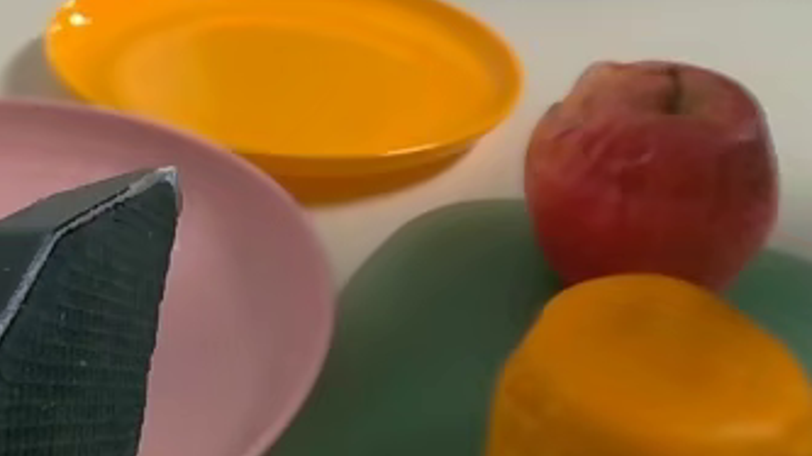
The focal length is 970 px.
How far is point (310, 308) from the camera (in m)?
0.261
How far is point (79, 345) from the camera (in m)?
0.076
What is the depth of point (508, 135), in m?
0.406
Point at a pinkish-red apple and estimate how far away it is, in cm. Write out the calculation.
Pixel: (649, 174)
Edge pixels: (525, 168), (778, 180)
Size in the image = √((778 - 525)² + (180 - 168)²) = 253 px
True size ≈ 7.5 cm
Depth = focal length · true size / size in the image = 970 · 7.5 / 253 = 28.8 cm
